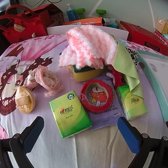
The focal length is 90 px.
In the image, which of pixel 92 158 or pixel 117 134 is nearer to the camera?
pixel 92 158

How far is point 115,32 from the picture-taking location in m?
0.336

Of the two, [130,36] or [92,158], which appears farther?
[130,36]

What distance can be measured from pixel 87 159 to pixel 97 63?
15.3 cm

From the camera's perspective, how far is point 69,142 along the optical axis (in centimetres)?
11.1

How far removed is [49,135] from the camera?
11.4cm

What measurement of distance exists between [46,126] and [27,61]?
0.718 feet

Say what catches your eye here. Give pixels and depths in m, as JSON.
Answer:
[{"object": "pink-and-white fluffy cloth", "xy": [87, 47], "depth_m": 0.137}, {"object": "leopard scrunchie", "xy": [133, 56], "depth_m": 0.161}, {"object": "yellow sponge", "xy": [87, 74], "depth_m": 0.160}, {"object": "purple wipes packet", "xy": [106, 115], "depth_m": 0.128}, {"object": "green cloth", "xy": [127, 66], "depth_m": 0.132}, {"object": "red tape roll", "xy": [96, 97], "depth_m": 0.149}]

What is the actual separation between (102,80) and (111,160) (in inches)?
5.78

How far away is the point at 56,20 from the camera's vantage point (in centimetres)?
43.8

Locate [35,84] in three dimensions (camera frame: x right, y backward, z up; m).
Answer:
(-0.091, -0.146, 0.000)

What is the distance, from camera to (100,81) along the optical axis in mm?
148

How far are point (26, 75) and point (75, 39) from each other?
5.96 inches

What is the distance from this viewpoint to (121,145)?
105 millimetres

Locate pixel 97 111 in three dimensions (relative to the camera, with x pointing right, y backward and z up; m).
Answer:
(0.020, -0.124, -0.041)

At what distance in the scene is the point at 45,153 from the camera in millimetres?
95

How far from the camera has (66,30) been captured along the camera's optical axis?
1.164ft

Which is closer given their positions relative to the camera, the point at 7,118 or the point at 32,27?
the point at 7,118
